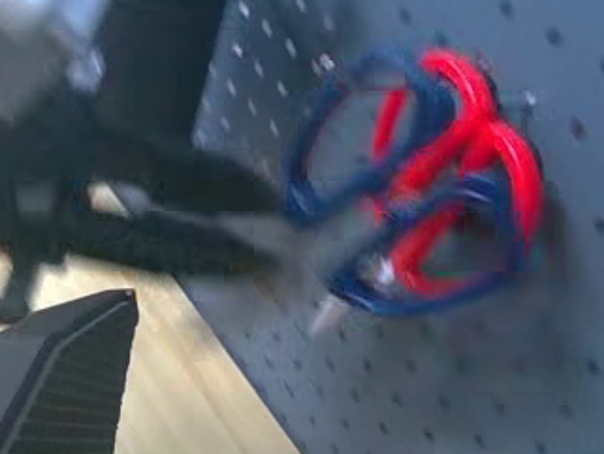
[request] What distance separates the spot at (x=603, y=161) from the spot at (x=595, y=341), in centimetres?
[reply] 6.4 cm
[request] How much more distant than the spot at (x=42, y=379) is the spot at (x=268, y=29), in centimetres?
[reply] 30.0 cm
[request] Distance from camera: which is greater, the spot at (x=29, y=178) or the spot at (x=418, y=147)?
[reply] the spot at (x=418, y=147)
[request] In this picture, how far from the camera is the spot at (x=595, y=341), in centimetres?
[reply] 25.6 cm
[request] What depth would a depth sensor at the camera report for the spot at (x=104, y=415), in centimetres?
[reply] 9.1 cm
